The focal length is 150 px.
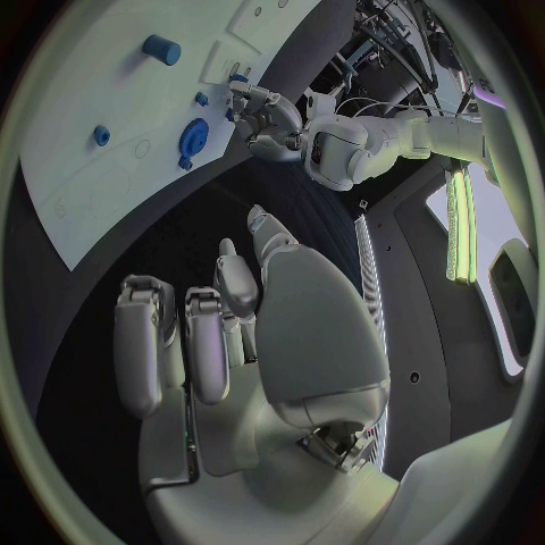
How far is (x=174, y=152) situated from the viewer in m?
0.204

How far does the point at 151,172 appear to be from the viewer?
184 millimetres

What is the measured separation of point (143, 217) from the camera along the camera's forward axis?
25.4cm

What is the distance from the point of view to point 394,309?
4.204ft

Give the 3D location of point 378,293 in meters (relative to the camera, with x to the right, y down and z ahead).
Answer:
(1.322, 0.198, 1.549)

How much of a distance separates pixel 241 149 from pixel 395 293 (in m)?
1.829

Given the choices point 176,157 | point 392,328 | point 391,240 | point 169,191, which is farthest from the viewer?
point 391,240

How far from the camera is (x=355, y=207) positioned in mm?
2507

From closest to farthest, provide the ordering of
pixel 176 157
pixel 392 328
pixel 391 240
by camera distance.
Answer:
pixel 176 157 < pixel 392 328 < pixel 391 240

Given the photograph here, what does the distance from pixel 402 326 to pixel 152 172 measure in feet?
6.102

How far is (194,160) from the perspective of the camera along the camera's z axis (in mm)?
278

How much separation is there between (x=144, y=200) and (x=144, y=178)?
0.199ft

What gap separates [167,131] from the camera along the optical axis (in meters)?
0.157

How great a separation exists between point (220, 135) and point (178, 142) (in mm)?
133

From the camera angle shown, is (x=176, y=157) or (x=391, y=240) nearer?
(x=176, y=157)

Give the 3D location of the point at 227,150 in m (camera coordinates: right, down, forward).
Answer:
(-0.121, -0.294, 0.395)

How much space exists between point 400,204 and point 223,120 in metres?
2.763

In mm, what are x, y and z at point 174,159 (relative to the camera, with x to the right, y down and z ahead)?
(-169, -163, 216)

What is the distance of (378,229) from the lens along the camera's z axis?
2.029 metres

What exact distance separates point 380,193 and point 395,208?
479 mm

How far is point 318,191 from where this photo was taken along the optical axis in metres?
1.799

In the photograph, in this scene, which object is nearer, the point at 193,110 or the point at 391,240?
the point at 193,110
